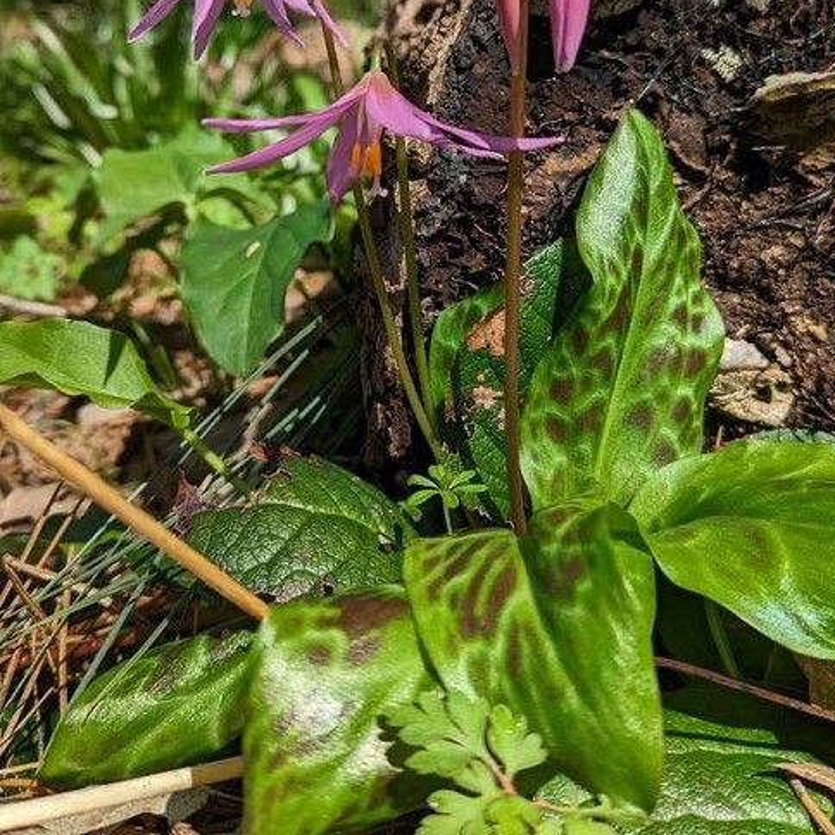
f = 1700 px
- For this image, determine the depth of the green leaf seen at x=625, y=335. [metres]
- Maybe 0.355 m.
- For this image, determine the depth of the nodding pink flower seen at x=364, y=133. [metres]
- Maybe 0.325 m.
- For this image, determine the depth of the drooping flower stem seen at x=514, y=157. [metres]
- Maybe 0.310 m.
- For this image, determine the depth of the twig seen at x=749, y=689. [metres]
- Maybe 0.325 m.
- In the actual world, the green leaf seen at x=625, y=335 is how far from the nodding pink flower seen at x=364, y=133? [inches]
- About 2.8 in apart.
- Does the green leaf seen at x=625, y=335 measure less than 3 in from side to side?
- Yes
